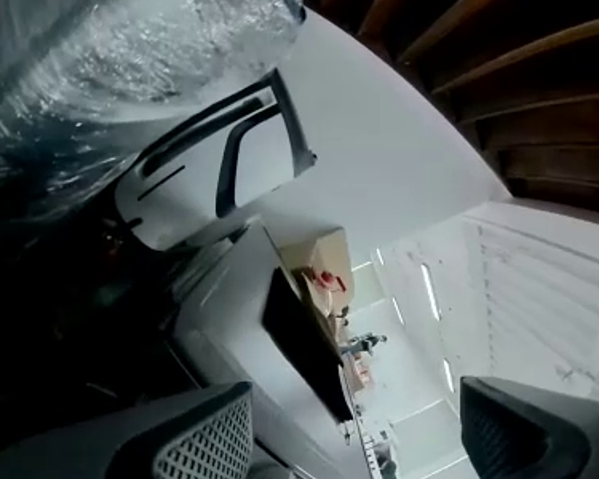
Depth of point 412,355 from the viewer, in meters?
5.236 meters
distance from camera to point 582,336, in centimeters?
98.3 centimeters
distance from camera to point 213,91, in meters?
0.426 meters
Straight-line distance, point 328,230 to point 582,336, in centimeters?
226.6 centimeters
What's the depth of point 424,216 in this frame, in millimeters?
1589 millimeters
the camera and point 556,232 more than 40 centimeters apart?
Yes
